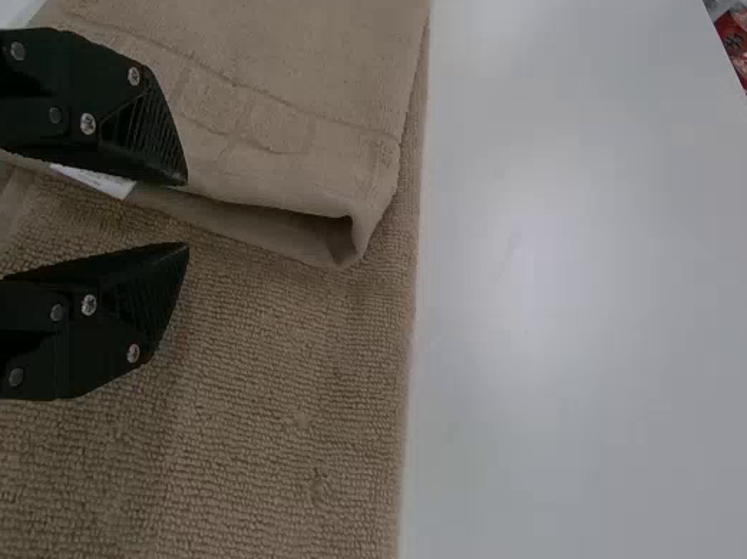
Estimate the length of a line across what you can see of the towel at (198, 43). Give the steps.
True span: about 17.9 cm
Endpoints: (39, 13), (411, 83)
Span in pixels = sqrt((411 - 39)^2 + (83 - 13)^2) = 379 px
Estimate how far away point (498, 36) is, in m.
0.41
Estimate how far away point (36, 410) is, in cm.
17.1
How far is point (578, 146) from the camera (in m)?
0.38
